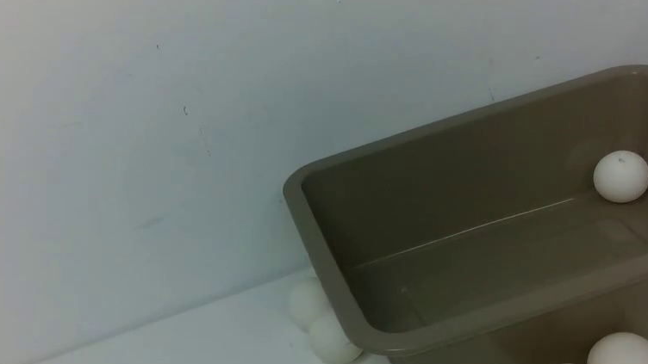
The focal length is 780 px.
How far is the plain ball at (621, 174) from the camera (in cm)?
62.7
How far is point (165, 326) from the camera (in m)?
0.663
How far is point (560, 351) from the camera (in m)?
0.484
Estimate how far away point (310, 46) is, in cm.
56.7
